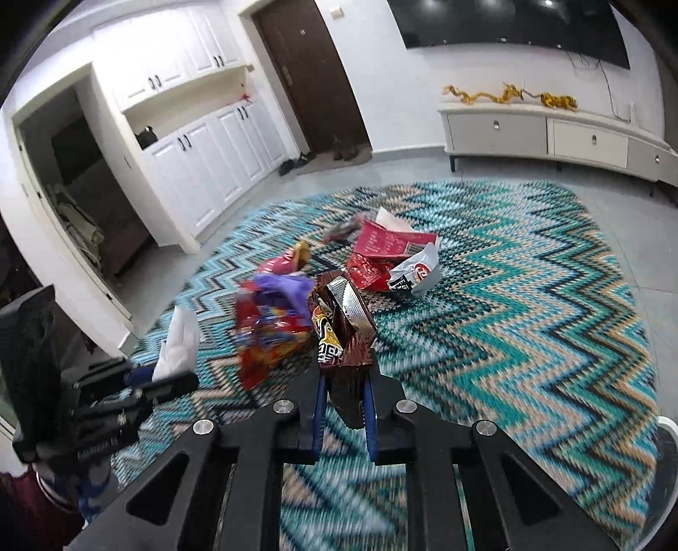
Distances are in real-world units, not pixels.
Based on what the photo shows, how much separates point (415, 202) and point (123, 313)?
2.146 metres

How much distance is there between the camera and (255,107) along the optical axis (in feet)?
6.792

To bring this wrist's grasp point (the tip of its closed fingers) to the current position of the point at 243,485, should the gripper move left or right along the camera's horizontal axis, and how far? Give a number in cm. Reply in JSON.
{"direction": "left", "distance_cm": 2.5}

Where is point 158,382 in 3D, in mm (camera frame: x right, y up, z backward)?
(-128, -64, -138)

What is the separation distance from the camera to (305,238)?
35.7cm

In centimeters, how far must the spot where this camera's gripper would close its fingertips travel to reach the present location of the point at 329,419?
6.6

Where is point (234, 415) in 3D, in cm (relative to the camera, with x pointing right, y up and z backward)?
(-9.3, -10.6, -18.8)

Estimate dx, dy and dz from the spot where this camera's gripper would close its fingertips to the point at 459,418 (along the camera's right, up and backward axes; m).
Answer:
(0.070, -0.043, -0.007)

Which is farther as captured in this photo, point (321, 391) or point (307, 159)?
point (307, 159)

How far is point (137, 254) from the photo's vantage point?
8.476 feet

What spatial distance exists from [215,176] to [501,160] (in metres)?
2.206

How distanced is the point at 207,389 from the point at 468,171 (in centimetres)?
165.8

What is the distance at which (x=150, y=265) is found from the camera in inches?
85.41

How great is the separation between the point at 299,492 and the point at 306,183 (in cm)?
221.6

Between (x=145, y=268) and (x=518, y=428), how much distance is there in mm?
3049

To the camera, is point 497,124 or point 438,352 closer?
point 438,352

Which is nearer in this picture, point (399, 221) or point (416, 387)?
point (416, 387)

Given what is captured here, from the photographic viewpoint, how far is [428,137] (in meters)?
1.552

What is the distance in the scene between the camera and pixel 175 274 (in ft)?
5.751

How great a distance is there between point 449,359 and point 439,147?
184.7 cm

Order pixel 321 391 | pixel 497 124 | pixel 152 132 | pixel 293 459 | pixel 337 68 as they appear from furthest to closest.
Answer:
pixel 337 68, pixel 152 132, pixel 497 124, pixel 321 391, pixel 293 459

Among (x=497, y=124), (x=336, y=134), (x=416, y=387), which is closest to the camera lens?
(x=416, y=387)

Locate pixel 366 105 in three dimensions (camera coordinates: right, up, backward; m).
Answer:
(0.158, 1.320, -1.542)

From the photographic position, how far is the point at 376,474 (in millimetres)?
127

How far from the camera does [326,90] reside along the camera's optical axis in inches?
79.64

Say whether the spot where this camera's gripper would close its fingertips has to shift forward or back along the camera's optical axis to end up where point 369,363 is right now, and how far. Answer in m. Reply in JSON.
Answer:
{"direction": "back", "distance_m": 0.029}

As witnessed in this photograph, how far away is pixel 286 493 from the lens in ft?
0.428
